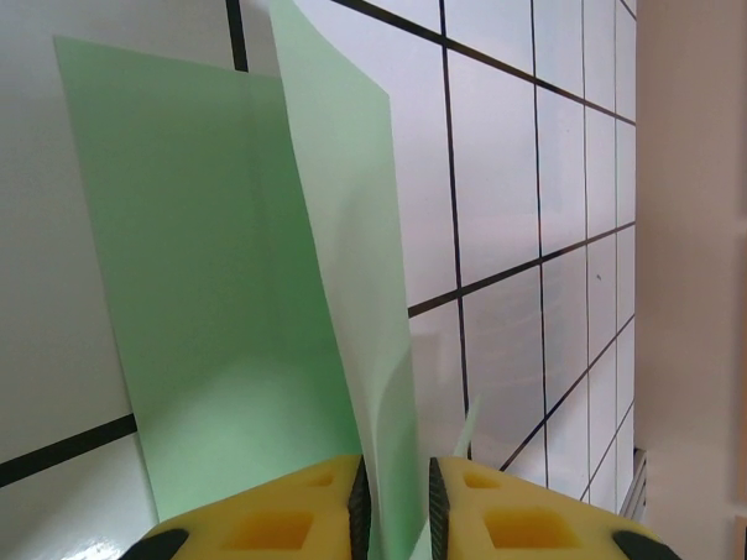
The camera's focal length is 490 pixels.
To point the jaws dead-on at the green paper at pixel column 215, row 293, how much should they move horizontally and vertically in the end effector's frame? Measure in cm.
4.3 cm left, then 2.3 cm up
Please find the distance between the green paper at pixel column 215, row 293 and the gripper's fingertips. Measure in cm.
5.9 cm
